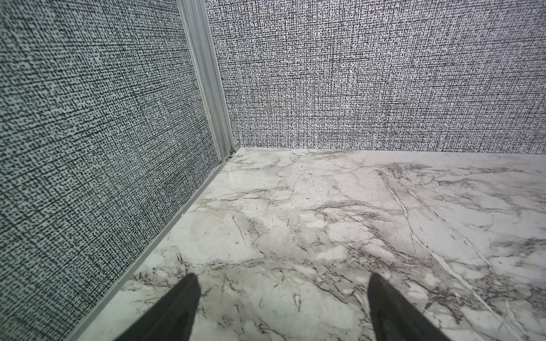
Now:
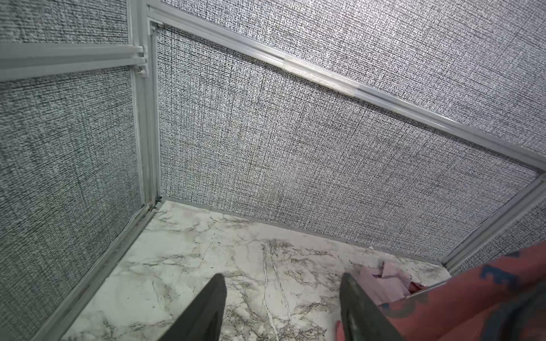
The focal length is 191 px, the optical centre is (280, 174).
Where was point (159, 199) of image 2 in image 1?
[234, 151]
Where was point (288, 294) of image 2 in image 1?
[460, 226]
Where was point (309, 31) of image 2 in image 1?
out of view
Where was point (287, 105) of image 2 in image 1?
out of view
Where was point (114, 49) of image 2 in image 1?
out of view
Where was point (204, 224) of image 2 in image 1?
[286, 159]
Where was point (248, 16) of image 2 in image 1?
out of view
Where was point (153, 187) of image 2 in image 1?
[226, 139]
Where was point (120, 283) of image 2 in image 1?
[196, 218]
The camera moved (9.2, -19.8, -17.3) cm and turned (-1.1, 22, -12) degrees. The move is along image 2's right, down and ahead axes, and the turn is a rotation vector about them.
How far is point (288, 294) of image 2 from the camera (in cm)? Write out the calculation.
Match in image 1: (460, 226)
Lens distortion: small, but non-square pixels can throw off triangulation
Depth ≈ 50.2 cm
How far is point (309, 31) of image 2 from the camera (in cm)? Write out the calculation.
Match in image 1: out of view, so can't triangulate
Depth ≈ 43.8 cm
